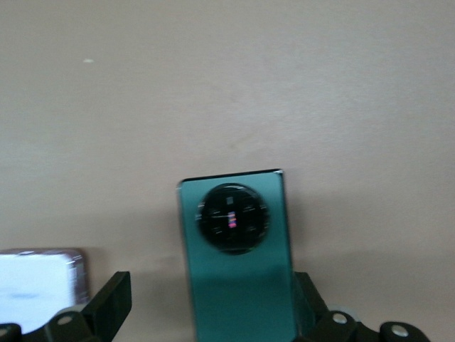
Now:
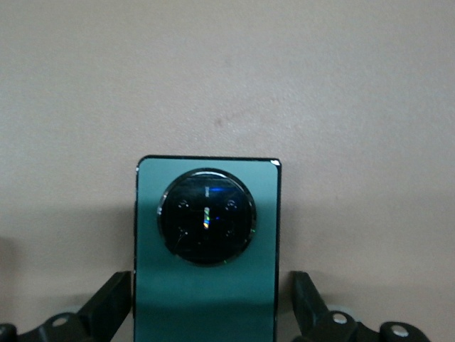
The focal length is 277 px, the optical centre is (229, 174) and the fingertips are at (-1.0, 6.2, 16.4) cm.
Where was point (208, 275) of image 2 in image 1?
[238, 261]
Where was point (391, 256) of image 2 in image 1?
[385, 232]
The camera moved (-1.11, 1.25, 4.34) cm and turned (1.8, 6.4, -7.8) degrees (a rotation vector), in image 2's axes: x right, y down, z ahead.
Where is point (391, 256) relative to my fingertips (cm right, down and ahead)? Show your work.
In image 1: (385, 232)
Lens distortion: small
With the camera's turn undone = (385, 232) rotated by (-1.8, -6.4, 7.8) degrees = (338, 256)
Shift in x = 338 - 391 = -53 px
Pixels from centre = 338 - 229 = 109 px
Depth = (focal length * move right - pixels from centre * move ahead) / shift = (277 * (-1.11) - 109 * 4.34) / (-53) = (-307.47 - 473.06) / (-53) = -780.53 / (-53) = 14.7 cm
Right of the camera = (x - centre x) * depth / focal length = (391 - 229) * 14.7 / 277 = 8.6 cm
Down from the camera = (y - centre y) * depth / focal length = (256 - 174) * 14.7 / 277 = 4.4 cm
Offset = (right, down, depth) - fingertips = (8.6, 4.4, 14.7) - (-1.0, 6.2, 16.4) = (9.6, -1.8, -1.7) cm
Would closing now pinch that exact spot? no
